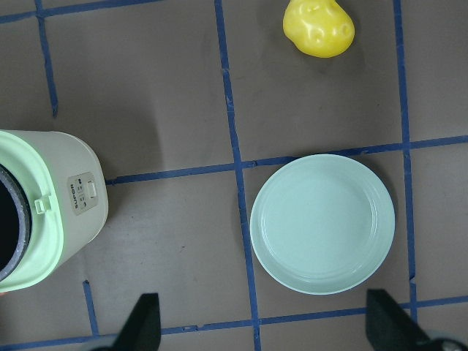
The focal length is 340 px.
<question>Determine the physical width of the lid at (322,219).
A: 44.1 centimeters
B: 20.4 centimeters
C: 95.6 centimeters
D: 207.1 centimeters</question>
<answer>B</answer>
